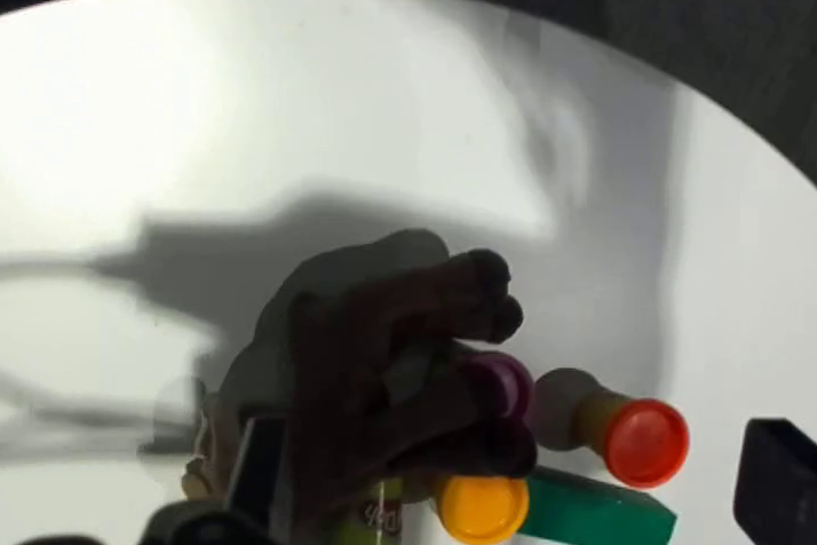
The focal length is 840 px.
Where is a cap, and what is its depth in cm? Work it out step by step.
Position in the image: (480, 502)
Endpoints: (437, 511), (528, 511)
Span in pixels = 528 − 437 = 91 px
Physical span ≈ 5.1 cm
Distance from the camera = focal length × physical span / span in pixels = 840 × 5.1 / 91 = 47.1 cm
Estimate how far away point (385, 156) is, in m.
0.457
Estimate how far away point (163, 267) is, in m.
0.443
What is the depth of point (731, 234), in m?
0.508
